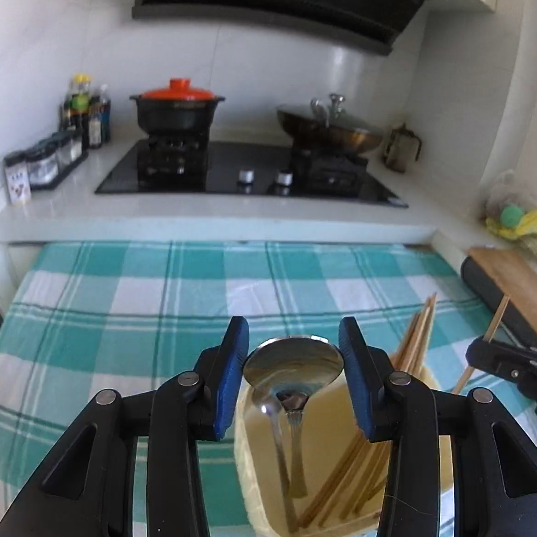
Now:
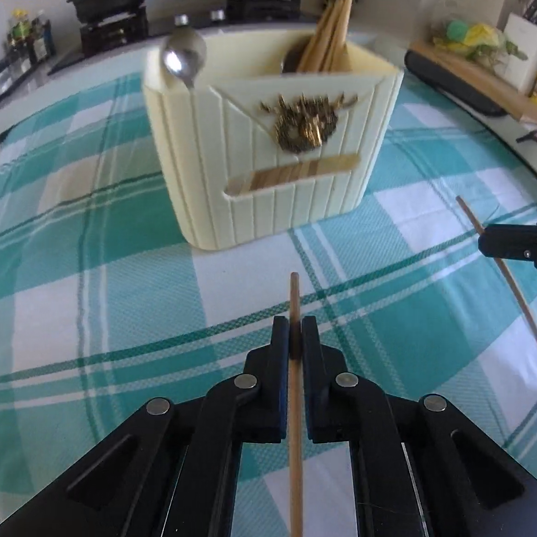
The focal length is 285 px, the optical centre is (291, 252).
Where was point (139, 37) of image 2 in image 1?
[198, 178]
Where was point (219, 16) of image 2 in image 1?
[286, 181]
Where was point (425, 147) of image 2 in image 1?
hidden
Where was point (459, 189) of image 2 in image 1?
hidden
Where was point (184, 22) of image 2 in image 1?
[248, 179]
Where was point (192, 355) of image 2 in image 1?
out of view
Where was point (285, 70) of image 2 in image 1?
hidden
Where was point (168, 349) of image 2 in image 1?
out of view
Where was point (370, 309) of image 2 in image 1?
out of view
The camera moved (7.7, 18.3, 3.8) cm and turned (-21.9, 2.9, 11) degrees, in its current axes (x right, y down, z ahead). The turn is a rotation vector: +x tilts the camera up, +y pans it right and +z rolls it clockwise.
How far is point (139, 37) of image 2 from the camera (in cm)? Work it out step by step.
Same point in image 1: (198, 178)
Lens distortion: too large to triangulate
Depth by eye: about 44.3 cm
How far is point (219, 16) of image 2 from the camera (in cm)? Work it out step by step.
Same point in image 1: (286, 181)
Lens distortion: too large to triangulate
Depth by eye: about 48.2 cm
